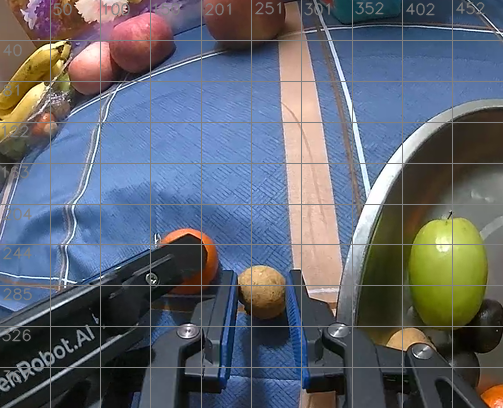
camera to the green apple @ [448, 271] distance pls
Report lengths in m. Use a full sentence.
In camera coordinates, the green apple @ [448, 271] has a depth of 0.090 m.

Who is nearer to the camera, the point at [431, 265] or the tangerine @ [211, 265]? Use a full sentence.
Depth-wise, of the point at [431, 265] and the tangerine @ [211, 265], the nearer is the point at [431, 265].

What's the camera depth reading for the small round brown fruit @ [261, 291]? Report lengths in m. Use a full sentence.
The small round brown fruit @ [261, 291] appears at a camera distance of 0.115 m.

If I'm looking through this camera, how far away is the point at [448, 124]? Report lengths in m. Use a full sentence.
By my estimate, the point at [448, 124] is 0.116 m from the camera.

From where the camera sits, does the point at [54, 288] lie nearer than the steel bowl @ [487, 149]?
No

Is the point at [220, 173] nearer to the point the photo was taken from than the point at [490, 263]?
No

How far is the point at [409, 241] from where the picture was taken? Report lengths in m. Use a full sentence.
Looking through the camera, the point at [409, 241] is about 0.122 m away.

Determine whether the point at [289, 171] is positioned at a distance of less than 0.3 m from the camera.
Yes

